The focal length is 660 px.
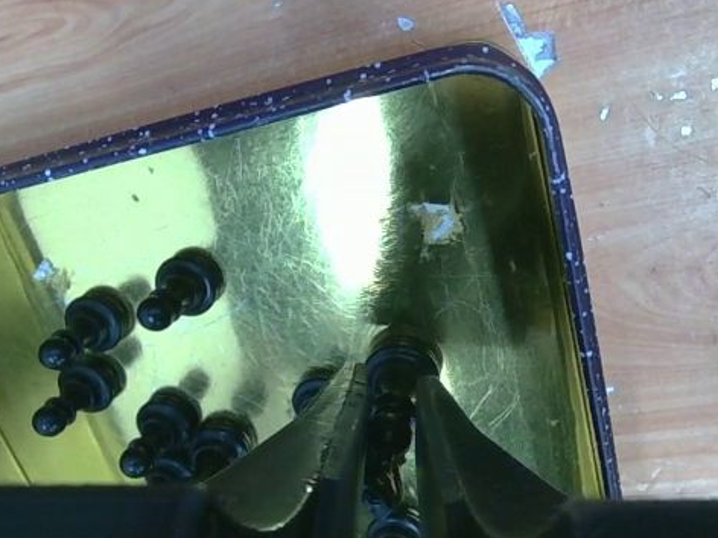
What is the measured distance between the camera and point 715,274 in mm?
150

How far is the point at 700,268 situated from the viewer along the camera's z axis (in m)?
0.150

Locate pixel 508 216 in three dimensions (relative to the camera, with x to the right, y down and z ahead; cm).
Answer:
(3.4, -1.2, 14.9)

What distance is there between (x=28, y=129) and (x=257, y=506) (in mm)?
133

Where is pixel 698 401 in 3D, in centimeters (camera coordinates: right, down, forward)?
(8.7, 3.4, 16.2)

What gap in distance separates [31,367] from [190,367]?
0.048m

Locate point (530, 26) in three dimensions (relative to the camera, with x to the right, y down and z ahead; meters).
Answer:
(0.036, -0.051, 0.140)

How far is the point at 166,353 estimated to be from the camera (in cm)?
17.8

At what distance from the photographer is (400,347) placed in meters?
0.162

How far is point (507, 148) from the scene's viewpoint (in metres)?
0.144

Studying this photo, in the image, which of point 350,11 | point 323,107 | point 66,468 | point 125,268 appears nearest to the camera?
point 323,107

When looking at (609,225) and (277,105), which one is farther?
(609,225)

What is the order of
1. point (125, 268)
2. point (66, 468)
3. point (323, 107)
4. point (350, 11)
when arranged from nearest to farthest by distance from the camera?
point (323, 107)
point (350, 11)
point (125, 268)
point (66, 468)

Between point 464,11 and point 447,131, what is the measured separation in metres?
0.025

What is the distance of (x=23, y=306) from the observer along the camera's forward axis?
0.593 ft

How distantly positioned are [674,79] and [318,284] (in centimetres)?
9.2

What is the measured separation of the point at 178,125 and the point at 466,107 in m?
0.064

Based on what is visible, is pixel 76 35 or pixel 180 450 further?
pixel 180 450

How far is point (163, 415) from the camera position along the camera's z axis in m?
0.178

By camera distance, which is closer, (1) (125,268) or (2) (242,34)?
(2) (242,34)

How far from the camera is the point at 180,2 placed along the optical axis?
150mm

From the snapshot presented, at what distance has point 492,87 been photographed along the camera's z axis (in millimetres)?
139

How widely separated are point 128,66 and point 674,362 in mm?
150
